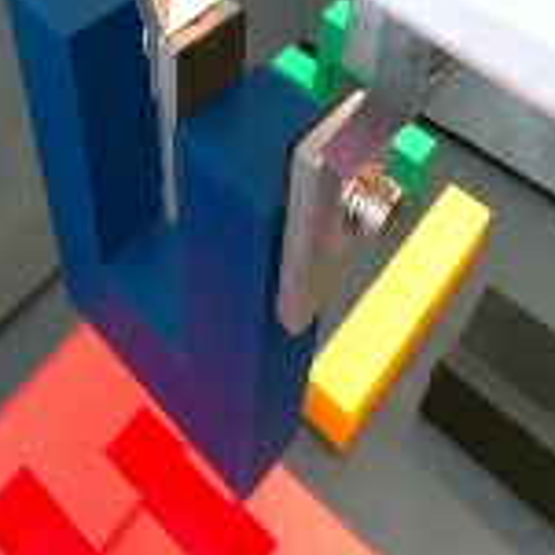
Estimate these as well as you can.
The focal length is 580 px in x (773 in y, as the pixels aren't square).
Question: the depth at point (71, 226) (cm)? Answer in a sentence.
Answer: Point (71, 226) appears at a camera distance of 20.5 centimetres.

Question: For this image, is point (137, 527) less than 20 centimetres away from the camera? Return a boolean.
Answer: false

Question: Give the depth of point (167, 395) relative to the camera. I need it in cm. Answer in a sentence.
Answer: Point (167, 395) appears at a camera distance of 20.7 centimetres.

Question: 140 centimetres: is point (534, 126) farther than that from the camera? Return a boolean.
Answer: false

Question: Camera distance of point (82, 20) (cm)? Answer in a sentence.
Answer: Relative to the camera, point (82, 20) sits at a depth of 16.1 centimetres.

